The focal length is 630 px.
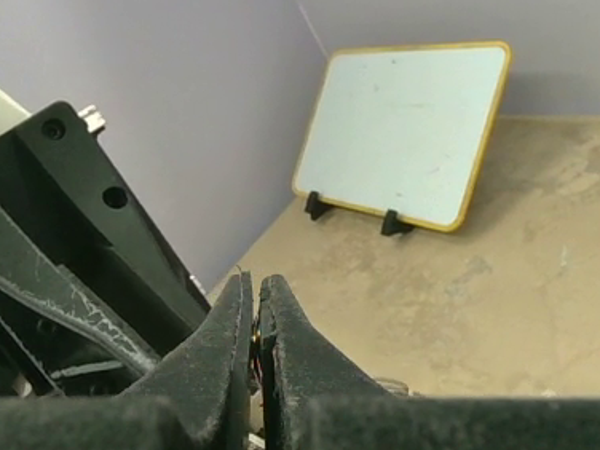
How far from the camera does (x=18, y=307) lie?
7.92 inches

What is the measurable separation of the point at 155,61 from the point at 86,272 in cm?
65.6

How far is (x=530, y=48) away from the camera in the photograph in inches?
29.20

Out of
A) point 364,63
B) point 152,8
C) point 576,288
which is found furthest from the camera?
point 364,63

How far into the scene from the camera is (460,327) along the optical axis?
60.5 cm

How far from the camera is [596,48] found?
2.262 feet

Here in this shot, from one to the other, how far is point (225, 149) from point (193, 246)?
14.5cm

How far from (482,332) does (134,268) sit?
1.520ft

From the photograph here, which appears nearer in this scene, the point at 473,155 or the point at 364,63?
the point at 473,155

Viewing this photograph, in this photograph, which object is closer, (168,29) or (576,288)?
(576,288)

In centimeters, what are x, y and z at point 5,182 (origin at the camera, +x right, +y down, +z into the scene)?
(-9.6, -1.4, 19.8)

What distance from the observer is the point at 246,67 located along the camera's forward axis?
0.90 m

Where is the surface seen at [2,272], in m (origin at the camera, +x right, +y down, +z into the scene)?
(-0.090, 0.014, 0.184)

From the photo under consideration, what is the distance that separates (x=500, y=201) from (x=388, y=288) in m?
0.16

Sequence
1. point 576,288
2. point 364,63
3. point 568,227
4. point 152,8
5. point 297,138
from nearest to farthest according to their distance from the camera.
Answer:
point 576,288 < point 568,227 < point 152,8 < point 364,63 < point 297,138

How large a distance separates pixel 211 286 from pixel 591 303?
51.6 cm

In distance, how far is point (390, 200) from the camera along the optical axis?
2.465 ft

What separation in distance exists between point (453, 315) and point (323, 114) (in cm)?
37.4

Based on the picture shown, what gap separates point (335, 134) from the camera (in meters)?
0.85

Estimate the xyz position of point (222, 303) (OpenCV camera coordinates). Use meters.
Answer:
(-0.015, 0.016, 0.123)

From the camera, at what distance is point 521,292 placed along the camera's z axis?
60.1cm

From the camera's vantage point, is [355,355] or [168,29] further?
[168,29]

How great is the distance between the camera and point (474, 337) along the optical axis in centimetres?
58.8
